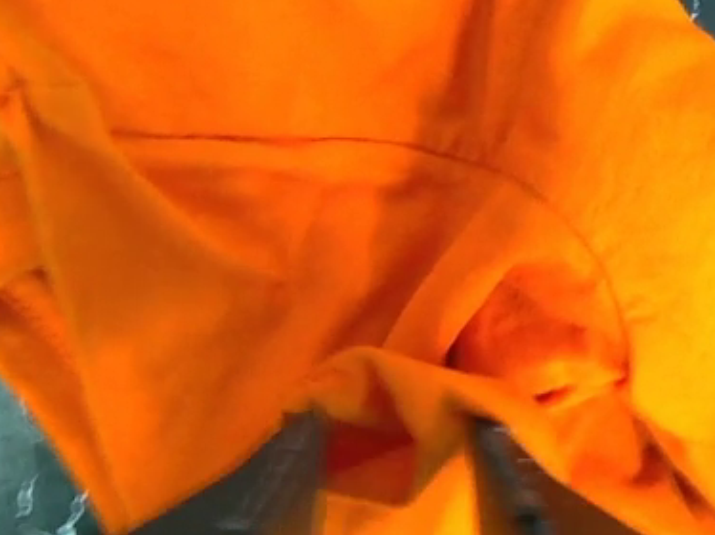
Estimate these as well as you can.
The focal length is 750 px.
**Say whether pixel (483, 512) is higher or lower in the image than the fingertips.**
Lower

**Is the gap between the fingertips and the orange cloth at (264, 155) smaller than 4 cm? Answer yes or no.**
No

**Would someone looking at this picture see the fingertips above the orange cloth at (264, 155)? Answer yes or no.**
No

